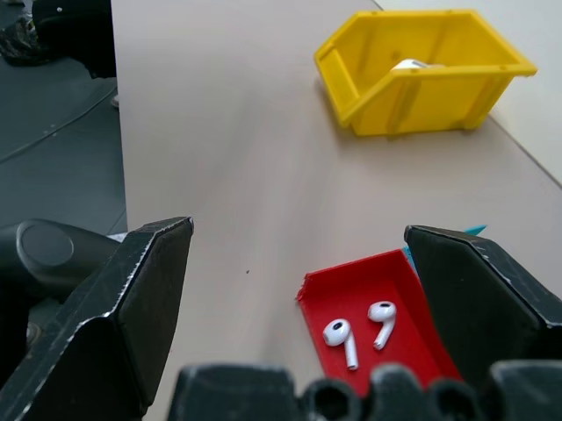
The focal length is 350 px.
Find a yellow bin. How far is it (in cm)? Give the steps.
Pixel: (378, 98)
Edges: (321, 73), (536, 71)
Size in pixels = √((536 - 321)² + (73 - 71)²) = 215 px
True size ≈ 19.5 cm
Distance from the camera = focal length × true size / size in pixels = 350 × 19.5 / 215 = 31.7 cm
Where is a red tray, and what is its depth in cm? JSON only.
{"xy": [342, 291], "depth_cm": 23.6}
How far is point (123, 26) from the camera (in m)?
0.45
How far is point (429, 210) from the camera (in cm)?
28.9
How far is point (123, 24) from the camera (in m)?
0.46
